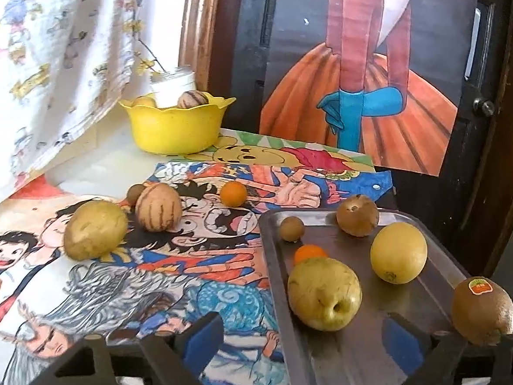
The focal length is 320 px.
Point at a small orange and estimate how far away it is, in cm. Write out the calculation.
Location: (233, 194)
Endpoints: (219, 194), (246, 194)
Span in pixels = 246 - 219 = 27 px
Actual span ≈ 3.5 cm
Distance from the camera = focal length × actual span / span in pixels = 320 × 3.5 / 27 = 41.5 cm
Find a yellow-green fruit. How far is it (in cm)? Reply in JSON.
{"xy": [97, 228], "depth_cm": 24.7}
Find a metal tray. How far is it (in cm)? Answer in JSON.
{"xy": [347, 366], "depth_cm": 21.3}
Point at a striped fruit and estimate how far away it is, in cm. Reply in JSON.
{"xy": [158, 210], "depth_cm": 30.7}
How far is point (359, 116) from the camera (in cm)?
89.7
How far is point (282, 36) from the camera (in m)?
0.77
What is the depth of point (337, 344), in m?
0.23
